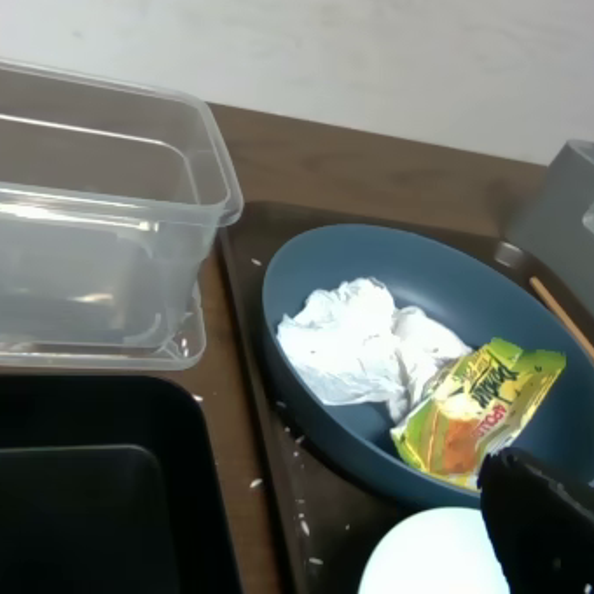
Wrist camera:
To close up the packing gap between the gripper and the white tissue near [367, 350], which direction should the white tissue be pushed, as seen from the camera, right or left? Return JSON. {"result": "left"}
Picture this frame reflected across its horizontal center line. On which side of the white tissue, left or right, does the snack wrapper land? Return JSON. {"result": "right"}
If the snack wrapper were pushed directly toward the centre of the photo, which way would it move in the image, right or left? Return JSON. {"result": "left"}
